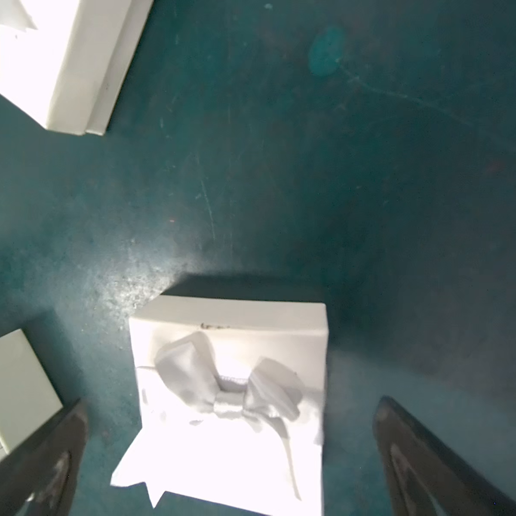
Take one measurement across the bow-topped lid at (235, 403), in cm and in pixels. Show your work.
True size ≈ 7.1 cm
Edge pixels: (139, 396), (323, 410)
Size in the image = √((323 - 139)² + (410 - 396)²) = 185 px
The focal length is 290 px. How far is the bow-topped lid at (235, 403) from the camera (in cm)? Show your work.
Distance from the camera = focal length · true size / size in the image = 290 · 7.1 / 185 = 11.1 cm
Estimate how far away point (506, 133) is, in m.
0.09
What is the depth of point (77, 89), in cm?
10.5
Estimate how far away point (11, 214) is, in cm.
15.1
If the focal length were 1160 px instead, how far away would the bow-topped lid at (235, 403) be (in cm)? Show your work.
Distance from the camera = focal length · true size / size in the image = 1160 · 7.1 / 185 = 44.5 cm
